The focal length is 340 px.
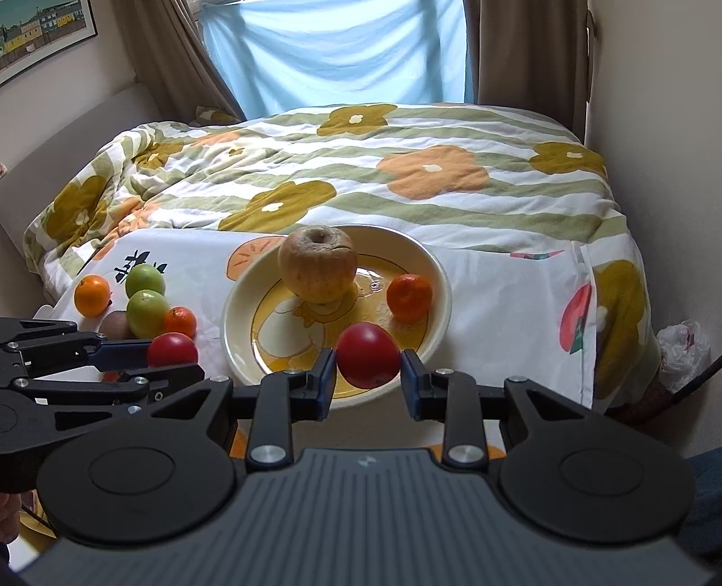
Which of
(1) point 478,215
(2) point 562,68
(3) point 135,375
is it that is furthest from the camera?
(2) point 562,68

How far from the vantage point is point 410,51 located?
4.092 feet

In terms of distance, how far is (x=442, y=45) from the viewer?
3.927 feet

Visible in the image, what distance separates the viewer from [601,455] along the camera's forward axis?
4.8cm

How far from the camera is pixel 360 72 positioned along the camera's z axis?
4.472ft

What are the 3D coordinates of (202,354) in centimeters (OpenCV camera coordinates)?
(-15.9, 7.4, 29.8)

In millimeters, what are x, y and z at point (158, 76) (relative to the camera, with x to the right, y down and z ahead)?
(-1142, -1118, 1351)

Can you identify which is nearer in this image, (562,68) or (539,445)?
(539,445)

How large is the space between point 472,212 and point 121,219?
1118mm

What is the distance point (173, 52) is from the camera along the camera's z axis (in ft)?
4.135

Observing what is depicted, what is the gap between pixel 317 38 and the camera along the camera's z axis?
1270mm

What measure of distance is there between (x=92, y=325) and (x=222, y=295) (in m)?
0.224

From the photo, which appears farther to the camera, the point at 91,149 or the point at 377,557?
the point at 91,149

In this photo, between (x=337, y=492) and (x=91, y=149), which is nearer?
(x=337, y=492)

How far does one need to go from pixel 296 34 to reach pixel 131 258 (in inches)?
54.91

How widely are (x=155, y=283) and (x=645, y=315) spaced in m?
0.743

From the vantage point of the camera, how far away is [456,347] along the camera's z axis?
0.267m

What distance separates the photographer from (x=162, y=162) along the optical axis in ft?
3.680

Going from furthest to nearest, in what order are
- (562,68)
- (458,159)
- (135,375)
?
(562,68)
(458,159)
(135,375)

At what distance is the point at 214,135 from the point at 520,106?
1.311 m

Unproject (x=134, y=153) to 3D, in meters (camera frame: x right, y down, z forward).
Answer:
(-0.914, -0.497, 1.039)

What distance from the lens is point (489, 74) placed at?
1100 mm

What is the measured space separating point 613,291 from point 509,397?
0.526 metres
